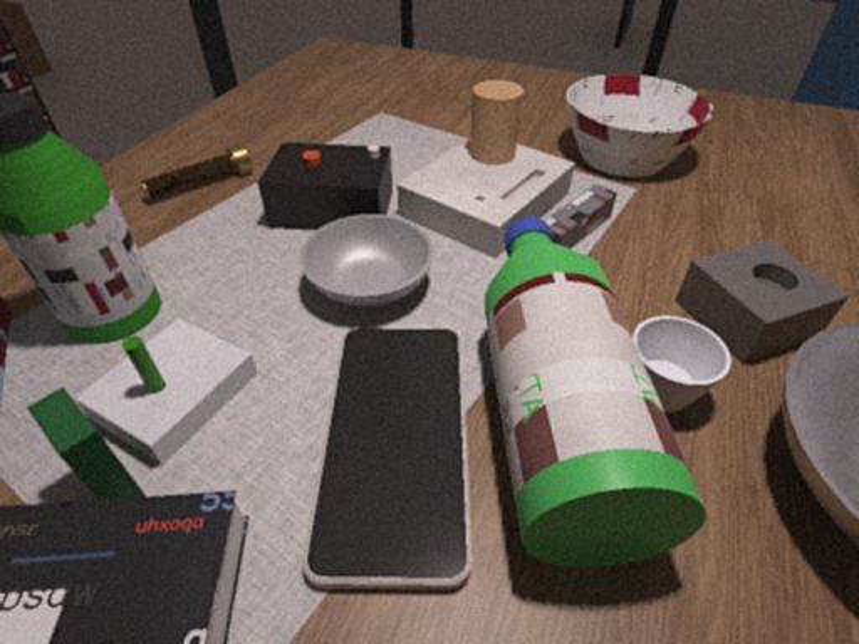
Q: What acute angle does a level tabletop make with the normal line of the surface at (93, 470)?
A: 0 deg.
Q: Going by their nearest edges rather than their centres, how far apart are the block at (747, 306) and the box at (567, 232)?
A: 7.9 cm.
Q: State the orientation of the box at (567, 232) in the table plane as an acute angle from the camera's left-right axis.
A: 47 deg.
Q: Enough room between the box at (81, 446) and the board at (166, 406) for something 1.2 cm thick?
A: Nope.
